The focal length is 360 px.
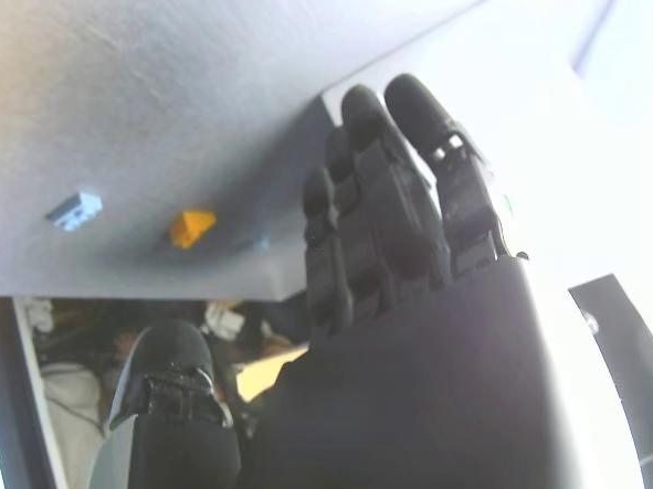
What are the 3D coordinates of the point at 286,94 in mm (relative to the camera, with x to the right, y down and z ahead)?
(-26, -101, 249)

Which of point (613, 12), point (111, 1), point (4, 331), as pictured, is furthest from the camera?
point (4, 331)

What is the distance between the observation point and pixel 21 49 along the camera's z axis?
161 millimetres

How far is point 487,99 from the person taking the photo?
222mm

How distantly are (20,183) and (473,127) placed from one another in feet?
0.924

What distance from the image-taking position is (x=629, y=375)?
486 mm

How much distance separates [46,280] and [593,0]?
1.782ft

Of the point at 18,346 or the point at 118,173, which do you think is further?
the point at 18,346

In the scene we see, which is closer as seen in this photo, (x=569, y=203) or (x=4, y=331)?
(x=569, y=203)

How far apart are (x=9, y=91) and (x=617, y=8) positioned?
436mm

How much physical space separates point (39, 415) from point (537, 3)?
0.761 metres

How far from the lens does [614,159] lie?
195mm

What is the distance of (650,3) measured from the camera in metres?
0.269

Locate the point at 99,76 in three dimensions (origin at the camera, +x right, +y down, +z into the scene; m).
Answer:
(-0.112, -0.083, 0.188)

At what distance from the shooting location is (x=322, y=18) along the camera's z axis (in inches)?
8.05

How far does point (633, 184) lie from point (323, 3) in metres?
0.195

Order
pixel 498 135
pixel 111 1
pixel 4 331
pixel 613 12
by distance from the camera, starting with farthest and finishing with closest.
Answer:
pixel 4 331, pixel 613 12, pixel 498 135, pixel 111 1

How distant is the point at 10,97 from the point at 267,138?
0.151m

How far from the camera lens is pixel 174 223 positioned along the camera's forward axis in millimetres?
353

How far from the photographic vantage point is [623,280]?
49.1cm

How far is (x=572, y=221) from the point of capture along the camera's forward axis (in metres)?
0.194

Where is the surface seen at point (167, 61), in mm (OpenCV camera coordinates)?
(-81, -94, 193)

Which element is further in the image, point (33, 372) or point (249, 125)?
point (33, 372)
